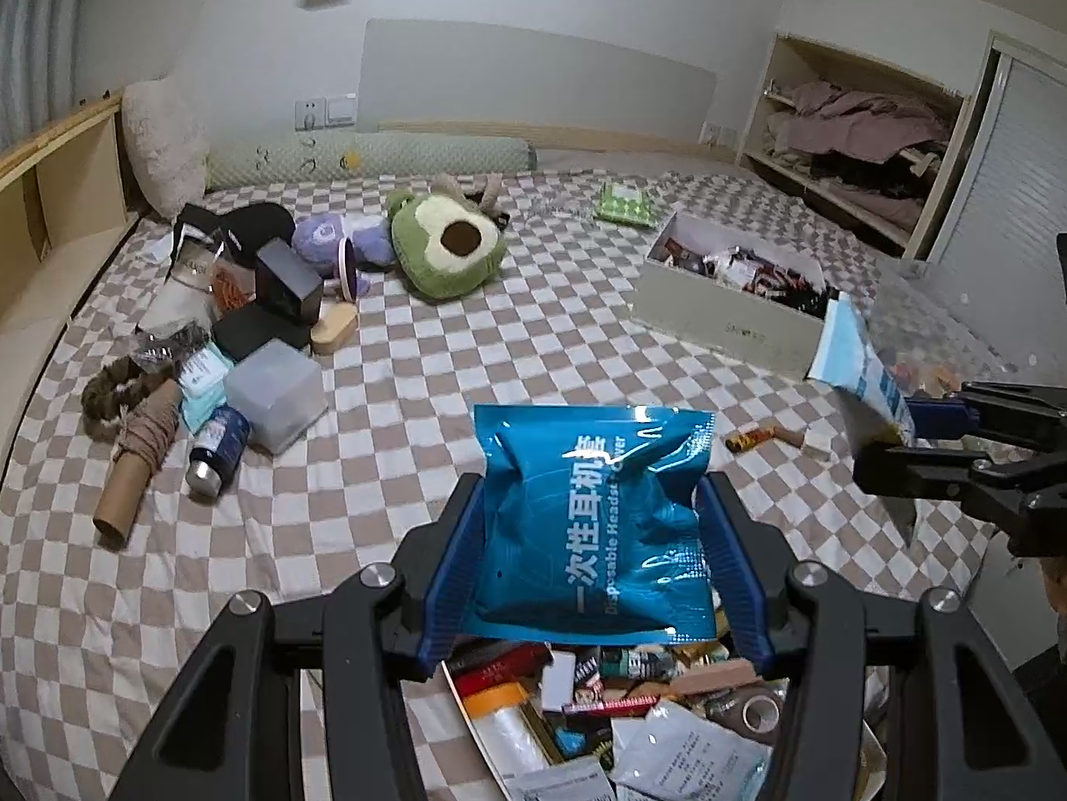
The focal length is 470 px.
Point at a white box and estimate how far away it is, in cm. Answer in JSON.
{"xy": [690, 306], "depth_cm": 71.4}
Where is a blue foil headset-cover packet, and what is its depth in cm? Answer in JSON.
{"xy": [591, 556], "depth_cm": 10.5}
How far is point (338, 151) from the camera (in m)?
0.973
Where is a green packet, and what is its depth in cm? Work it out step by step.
Pixel: (621, 202)
Edge pixels: (597, 199), (651, 208)
Apparent span = sqrt((651 - 597)^2 + (208 - 199)^2) = 55 px
Actual span ≈ 12.6 cm
Distance = focal length * actual span / apparent span = 470 * 12.6 / 55 = 107.7 cm
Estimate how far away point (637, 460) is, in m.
0.116
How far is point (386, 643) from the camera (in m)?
0.061
